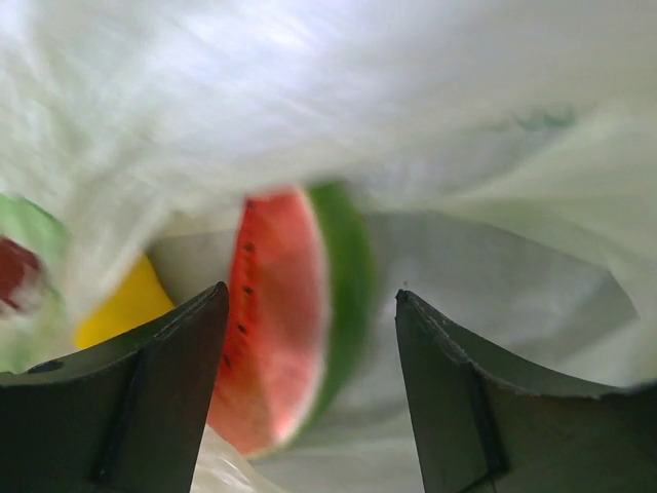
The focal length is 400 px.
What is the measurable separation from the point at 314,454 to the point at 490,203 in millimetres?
151

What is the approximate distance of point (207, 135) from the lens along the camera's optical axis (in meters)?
0.171

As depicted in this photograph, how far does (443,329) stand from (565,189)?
0.087m

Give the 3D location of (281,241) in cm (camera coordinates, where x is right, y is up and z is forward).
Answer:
(-1.7, 0.3, 14.7)

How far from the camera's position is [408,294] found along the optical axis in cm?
13.7

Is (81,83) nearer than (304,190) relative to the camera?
No

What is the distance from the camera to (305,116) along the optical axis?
0.528 ft

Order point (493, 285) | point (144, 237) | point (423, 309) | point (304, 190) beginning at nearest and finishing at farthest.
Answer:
1. point (423, 309)
2. point (304, 190)
3. point (493, 285)
4. point (144, 237)

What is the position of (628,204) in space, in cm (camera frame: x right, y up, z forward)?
(11.1, 1.6, 14.6)

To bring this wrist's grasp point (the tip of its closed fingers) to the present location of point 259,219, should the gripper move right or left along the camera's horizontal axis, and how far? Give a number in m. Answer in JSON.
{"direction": "left", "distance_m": 0.020}

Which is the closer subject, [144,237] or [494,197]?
[494,197]

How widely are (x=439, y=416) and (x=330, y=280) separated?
0.192 feet

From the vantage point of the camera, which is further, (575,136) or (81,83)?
(81,83)

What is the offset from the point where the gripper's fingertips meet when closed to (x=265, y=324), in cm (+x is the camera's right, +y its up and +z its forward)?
(-1.8, -1.1, 0.6)

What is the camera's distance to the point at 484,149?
15.1 cm

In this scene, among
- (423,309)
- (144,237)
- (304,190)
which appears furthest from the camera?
(144,237)

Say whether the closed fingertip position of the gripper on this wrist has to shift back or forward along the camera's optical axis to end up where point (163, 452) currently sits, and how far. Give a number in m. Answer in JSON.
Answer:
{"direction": "back", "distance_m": 0.056}

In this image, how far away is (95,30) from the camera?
171 mm

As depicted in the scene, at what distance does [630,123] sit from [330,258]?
0.115m

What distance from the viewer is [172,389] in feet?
0.323

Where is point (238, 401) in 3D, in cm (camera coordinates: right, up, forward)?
(-3.7, -6.3, 16.6)

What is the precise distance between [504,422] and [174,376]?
0.076 metres

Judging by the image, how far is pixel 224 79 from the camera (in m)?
0.164

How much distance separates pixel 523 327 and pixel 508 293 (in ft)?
0.053

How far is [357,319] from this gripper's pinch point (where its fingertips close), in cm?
2.2

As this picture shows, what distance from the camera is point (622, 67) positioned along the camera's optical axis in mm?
135

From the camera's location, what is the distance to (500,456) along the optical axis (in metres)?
0.061
